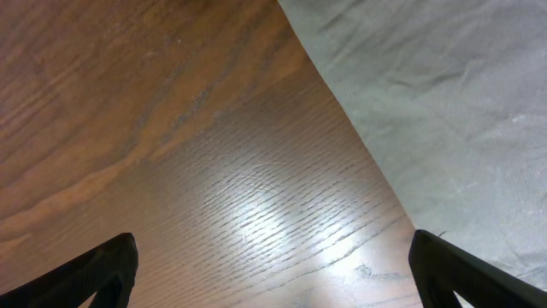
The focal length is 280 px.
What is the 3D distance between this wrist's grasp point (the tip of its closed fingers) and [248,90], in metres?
0.136

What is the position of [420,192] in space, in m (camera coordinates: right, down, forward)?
(0.122, 0.033, 0.225)

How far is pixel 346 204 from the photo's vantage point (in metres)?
0.230

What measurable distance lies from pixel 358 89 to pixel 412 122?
0.049 meters

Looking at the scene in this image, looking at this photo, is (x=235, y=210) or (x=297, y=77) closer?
(x=297, y=77)

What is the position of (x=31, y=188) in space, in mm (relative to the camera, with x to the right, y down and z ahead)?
(-205, 31, 235)

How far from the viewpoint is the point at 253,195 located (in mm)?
230

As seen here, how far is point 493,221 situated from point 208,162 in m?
0.243

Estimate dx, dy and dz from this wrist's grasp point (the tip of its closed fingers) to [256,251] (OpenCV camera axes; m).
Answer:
(-0.013, 0.053, 0.153)

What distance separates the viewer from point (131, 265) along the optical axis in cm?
9.4

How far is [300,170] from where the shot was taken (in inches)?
8.73

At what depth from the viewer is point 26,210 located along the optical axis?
242mm

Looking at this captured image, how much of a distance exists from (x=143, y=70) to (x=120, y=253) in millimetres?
152

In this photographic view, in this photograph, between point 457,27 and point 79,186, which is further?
point 79,186

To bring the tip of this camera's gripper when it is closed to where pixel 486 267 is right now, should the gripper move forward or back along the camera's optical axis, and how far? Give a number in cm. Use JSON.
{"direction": "back", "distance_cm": 2.5}

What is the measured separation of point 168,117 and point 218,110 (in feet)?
0.128

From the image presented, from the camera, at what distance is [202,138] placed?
21.6cm

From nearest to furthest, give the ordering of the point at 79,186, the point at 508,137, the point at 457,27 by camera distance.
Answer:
the point at 457,27, the point at 508,137, the point at 79,186

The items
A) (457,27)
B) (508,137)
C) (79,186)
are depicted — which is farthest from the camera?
(79,186)

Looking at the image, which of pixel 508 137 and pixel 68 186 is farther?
pixel 68 186

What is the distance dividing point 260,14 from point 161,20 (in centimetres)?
6.8

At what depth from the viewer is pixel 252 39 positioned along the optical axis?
19.1 centimetres

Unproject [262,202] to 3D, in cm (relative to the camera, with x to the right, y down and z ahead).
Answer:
(-0.7, 4.1, 23.2)

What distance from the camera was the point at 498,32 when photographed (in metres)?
0.185

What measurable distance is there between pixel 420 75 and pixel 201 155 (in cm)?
17.3

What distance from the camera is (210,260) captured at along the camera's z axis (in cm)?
25.3

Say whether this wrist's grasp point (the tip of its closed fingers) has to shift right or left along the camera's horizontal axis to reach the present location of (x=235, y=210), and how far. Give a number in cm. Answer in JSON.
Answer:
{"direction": "left", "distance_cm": 3.0}
